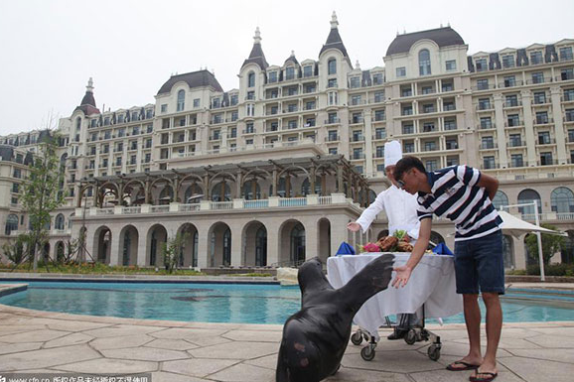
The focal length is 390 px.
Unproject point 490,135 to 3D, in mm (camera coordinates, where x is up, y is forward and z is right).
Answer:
(5667, 40246, 20686)

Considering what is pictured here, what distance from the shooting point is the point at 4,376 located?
247 cm

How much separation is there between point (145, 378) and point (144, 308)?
7107 millimetres

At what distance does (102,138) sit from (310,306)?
205ft

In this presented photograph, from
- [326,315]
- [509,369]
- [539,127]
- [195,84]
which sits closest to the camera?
[326,315]

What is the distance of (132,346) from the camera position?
11.3 feet

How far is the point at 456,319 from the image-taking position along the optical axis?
24.2 feet

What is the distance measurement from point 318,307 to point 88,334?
2.82m

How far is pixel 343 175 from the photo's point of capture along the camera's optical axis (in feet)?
95.6

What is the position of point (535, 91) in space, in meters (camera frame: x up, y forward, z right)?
(9.98, 39.74, 25.00)

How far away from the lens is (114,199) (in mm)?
39588

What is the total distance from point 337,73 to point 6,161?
49.7 m

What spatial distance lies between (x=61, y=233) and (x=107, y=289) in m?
38.0

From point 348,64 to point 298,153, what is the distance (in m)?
18.4

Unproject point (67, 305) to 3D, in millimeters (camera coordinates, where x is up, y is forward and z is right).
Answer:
(-2779, 9541, -5354)

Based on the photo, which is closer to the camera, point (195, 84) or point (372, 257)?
point (372, 257)

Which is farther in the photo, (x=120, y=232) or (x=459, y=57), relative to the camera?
(x=459, y=57)

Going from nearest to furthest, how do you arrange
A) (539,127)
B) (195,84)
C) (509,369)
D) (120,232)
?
1. (509,369)
2. (120,232)
3. (539,127)
4. (195,84)

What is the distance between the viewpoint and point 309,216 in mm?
26827

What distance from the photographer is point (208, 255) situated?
2924 cm

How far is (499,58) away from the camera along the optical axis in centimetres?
4206

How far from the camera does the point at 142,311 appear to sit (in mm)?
8472

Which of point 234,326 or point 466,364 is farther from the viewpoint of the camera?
point 234,326
